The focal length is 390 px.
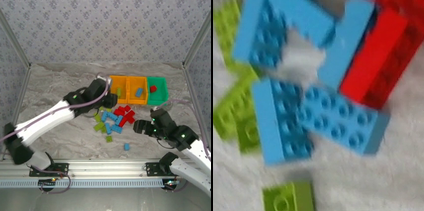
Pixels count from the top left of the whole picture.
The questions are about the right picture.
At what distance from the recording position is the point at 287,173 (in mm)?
323

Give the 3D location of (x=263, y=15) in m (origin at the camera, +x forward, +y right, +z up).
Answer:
(0.316, -0.041, 0.069)

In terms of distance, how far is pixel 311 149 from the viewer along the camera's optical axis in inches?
12.08

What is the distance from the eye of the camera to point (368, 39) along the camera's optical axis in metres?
0.26

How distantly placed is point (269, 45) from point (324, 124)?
8.9 cm

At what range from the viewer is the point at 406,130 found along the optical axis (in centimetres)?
26.4

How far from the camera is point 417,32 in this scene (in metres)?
0.25

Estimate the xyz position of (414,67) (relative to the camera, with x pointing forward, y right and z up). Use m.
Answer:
(0.265, 0.067, 0.027)

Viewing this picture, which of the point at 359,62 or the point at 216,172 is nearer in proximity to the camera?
the point at 359,62

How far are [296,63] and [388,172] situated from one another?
0.396 feet

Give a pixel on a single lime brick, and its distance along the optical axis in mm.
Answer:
(288, 203), 292 mm

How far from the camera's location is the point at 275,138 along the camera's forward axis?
0.958 feet

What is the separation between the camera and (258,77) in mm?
335

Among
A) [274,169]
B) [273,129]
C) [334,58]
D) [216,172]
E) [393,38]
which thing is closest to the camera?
[393,38]

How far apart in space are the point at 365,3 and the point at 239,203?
0.20 meters

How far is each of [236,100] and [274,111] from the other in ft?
0.22

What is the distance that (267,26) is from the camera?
321mm

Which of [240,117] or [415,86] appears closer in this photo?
[415,86]
